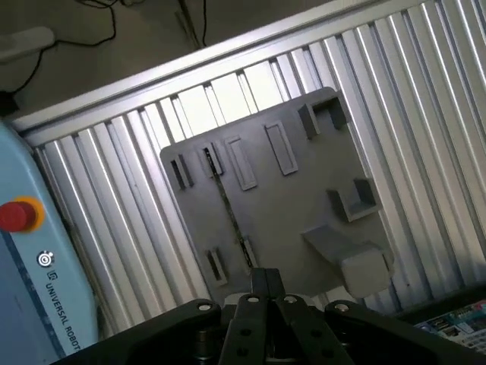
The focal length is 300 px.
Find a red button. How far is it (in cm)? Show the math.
Position in the image: (17, 214)
Endpoints: (18, 201), (18, 231)
Size in pixels = 231 - 201 = 30 px
True size ≈ 2.8 cm
Depth = focal length × true size / size in pixels = 300 × 2.8 / 30 = 28.0 cm
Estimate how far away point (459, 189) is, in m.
0.345
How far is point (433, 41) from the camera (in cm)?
34.2
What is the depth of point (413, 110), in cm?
34.2
